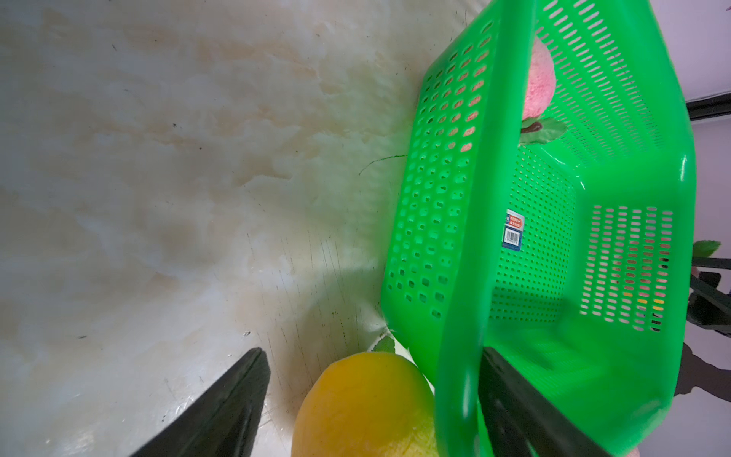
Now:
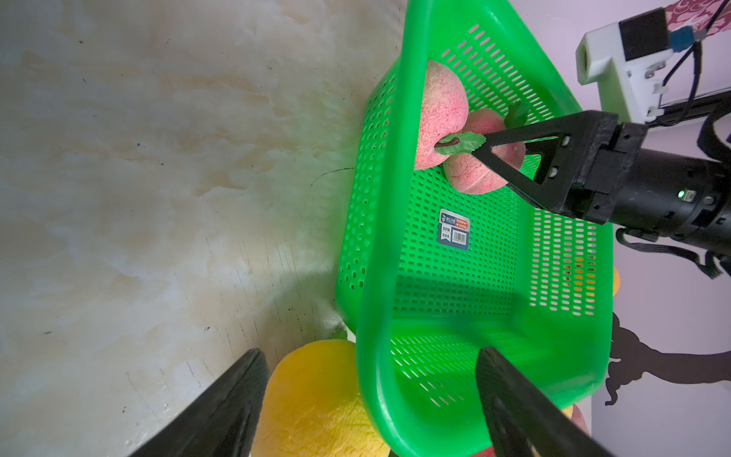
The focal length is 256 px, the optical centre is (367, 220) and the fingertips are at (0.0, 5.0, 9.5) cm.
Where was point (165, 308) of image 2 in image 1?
[204, 311]
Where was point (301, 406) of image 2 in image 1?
[348, 432]
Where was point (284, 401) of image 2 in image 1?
[328, 421]
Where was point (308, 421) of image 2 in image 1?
[355, 452]
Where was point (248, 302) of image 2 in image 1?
[290, 305]
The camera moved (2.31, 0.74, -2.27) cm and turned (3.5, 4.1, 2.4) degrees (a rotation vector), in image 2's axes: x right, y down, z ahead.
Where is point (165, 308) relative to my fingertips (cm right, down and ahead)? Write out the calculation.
Match in image 1: (204, 311)
Lens distortion: small
With the camera's turn undone = (204, 311) rotated by (-3.5, -4.1, -2.4) degrees = (177, 342)
Shift in y = 342 - 308 = 34 px
Pixels from centre = 342 - 220 = 122 px
Depth = (focal length * move down - pixels from centre * move ahead) / shift = (256 * 0.74 - 122 * (-2.27)) / 34 = (189.44 - (-276.94)) / 34 = 466.38 / 34 = 13.7 cm
Right of the camera ≈ -10.8 cm
Down from the camera ≈ 4.4 cm
Offset = (right, down, depth) - fingertips = (-10.8, 4.4, 13.7) - (0.0, 5.0, 9.5) = (-10.8, -0.6, 4.2) cm
Would the fingertips close on that exact spot? no
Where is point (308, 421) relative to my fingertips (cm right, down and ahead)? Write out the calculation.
Match in image 1: (355, 452)
Lens distortion: small
With the camera's turn undone = (355, 452) rotated by (-3.5, -4.1, -2.4) degrees = (346, 484)
Shift in y = 484 - 421 = 63 px
Pixels from centre = 484 - 220 = 264 px
Depth = (focal length * move down - pixels from centre * move ahead) / shift = (256 * 0.74 - 264 * (-2.27)) / 63 = (189.44 - (-599.28)) / 63 = 788.72 / 63 = 12.5 cm
Right of the camera ≈ -2.9 cm
Down from the camera ≈ 9.2 cm
Offset = (right, down, depth) - fingertips = (-2.9, 9.2, 12.5) - (0.0, 5.0, 9.5) = (-2.9, 4.2, 3.0) cm
Would the fingertips close on that exact spot? no
